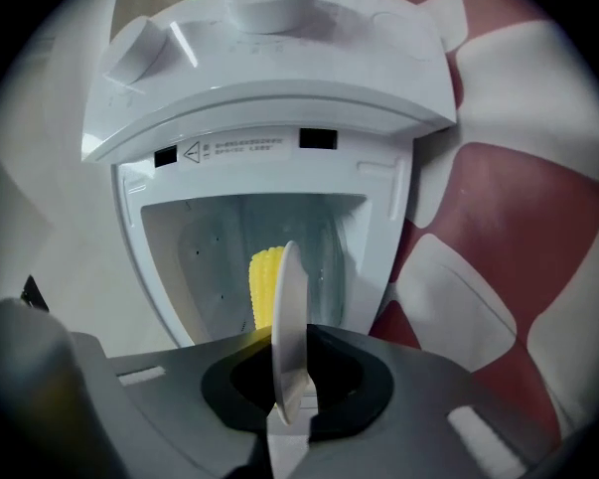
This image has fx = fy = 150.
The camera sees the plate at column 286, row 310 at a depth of 9.0 cm.
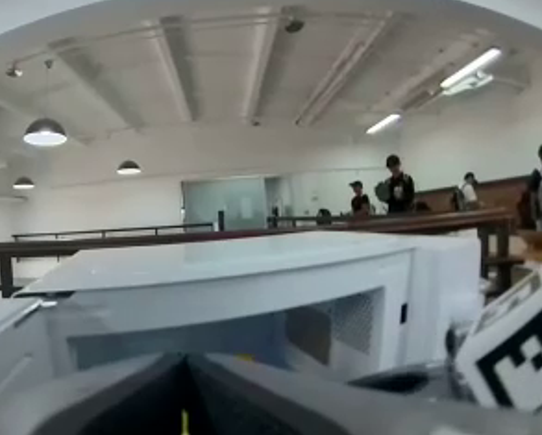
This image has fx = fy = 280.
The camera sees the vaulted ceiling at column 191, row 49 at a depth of 323.2 cm.
